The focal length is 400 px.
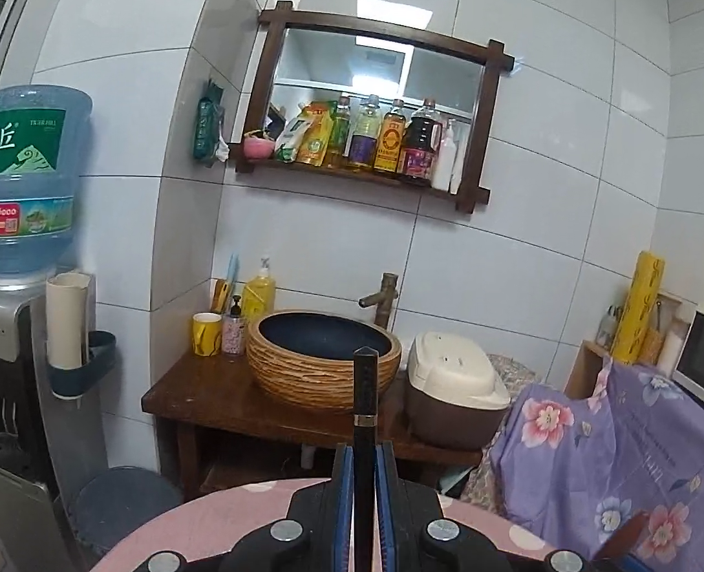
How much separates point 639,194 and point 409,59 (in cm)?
92.2

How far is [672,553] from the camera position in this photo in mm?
502

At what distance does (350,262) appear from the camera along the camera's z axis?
1.203 m

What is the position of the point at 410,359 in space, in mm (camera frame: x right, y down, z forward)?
(133, 165, 886)

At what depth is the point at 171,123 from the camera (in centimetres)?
73.8

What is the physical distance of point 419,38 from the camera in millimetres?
1019

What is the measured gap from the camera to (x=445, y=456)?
0.796 meters

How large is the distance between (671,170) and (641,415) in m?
0.917

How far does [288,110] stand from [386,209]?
430 mm

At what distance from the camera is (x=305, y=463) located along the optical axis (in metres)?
1.061

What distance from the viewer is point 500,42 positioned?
102.6cm

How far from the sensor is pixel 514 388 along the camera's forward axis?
0.962 m

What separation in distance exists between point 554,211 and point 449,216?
0.362 meters

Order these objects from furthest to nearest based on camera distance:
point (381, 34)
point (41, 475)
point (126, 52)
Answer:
point (381, 34) > point (126, 52) > point (41, 475)

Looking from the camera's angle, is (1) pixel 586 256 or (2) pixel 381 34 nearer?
(2) pixel 381 34

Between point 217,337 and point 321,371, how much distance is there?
425mm

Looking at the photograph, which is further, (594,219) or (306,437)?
(594,219)

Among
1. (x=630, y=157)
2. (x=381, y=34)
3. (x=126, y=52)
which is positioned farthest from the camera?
(x=630, y=157)

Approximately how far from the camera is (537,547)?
50.8 cm

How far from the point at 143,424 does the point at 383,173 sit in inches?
36.36

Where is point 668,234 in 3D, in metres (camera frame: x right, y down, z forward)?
(1.111, -0.241, 1.078)

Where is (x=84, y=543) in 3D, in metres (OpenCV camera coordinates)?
(-0.626, 0.548, 0.603)
